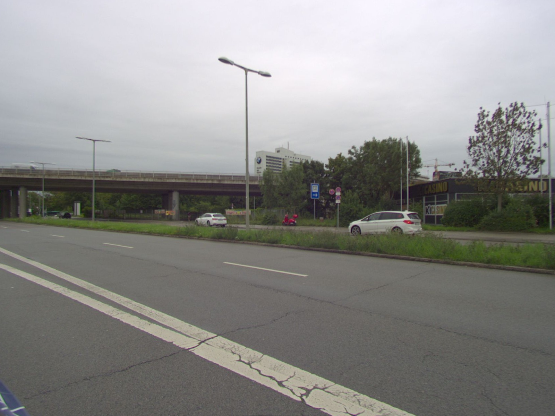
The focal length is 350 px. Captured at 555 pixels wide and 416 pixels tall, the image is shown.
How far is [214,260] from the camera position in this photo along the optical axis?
33.5ft

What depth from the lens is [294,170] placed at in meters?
37.0

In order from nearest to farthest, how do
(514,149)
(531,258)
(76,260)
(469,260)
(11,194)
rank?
(531,258)
(469,260)
(76,260)
(514,149)
(11,194)

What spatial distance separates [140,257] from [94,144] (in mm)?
27503

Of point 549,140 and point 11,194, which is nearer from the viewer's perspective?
point 549,140

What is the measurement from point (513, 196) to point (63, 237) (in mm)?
32379

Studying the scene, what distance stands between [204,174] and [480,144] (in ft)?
150

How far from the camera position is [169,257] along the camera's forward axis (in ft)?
35.4

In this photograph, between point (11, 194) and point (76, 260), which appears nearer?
point (76, 260)

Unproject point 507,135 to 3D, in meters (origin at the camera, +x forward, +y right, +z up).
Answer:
(25.18, 16.27, 5.01)

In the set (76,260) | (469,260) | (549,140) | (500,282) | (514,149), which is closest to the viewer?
(500,282)

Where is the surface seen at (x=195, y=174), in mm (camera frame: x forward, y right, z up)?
(61482, -14749, 5863)

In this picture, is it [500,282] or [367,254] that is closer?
[500,282]

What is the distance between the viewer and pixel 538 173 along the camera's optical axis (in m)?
22.9

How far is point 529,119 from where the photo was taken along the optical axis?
24.0 meters

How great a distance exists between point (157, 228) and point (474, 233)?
21.4 m

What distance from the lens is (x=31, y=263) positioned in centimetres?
950

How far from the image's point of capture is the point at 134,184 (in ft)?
200

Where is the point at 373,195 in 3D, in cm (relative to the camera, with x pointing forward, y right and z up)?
(4094, 1111, 149)

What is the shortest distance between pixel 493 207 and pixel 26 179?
70.4 meters

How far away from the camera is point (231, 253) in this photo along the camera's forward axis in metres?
11.7

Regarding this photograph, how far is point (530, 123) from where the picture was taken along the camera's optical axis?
2437 cm

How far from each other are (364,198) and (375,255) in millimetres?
27368
